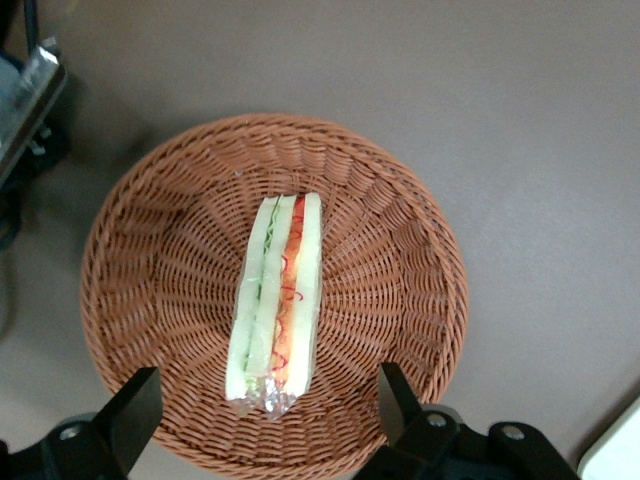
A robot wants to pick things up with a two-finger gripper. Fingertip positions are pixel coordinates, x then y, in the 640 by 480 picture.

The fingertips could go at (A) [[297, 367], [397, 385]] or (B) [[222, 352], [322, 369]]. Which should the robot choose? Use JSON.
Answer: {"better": "B", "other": "finger_hits_object"}

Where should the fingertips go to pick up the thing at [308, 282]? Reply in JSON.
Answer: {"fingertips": [[203, 324], [344, 331]]}

